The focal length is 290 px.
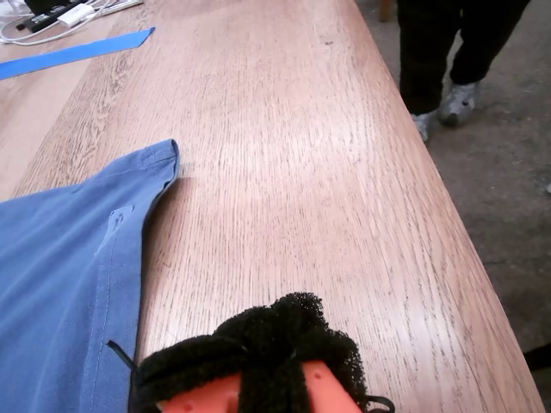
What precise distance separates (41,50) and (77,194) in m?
0.365

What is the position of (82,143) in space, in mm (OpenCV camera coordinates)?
(-150, -55, 261)

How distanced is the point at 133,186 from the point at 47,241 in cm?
6.4

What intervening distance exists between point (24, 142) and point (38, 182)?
7.5 centimetres

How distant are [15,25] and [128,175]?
1.890 feet

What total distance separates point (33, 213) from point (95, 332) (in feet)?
0.379

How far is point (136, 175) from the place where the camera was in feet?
0.679

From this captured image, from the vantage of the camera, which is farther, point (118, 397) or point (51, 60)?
point (51, 60)

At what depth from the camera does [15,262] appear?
18.4 centimetres

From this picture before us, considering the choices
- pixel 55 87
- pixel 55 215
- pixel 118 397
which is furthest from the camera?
pixel 55 87

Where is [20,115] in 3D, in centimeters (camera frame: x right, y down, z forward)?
(-24.9, -9.7, 31.5)

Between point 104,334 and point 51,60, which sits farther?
point 51,60

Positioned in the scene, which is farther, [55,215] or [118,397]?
[55,215]

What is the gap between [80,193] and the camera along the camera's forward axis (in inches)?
8.09

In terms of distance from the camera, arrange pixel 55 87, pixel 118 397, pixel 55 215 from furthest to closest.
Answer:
pixel 55 87 → pixel 55 215 → pixel 118 397

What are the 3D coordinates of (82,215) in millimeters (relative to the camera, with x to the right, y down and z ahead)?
(-114, 7, 198)

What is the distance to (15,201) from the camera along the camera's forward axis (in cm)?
22.2

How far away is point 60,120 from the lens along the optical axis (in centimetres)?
29.4

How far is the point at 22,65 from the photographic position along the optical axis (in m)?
0.403

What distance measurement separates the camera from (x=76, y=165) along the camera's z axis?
24.2cm

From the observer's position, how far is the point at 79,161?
0.804 ft

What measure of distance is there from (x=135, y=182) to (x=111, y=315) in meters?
0.090

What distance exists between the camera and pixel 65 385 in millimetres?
134
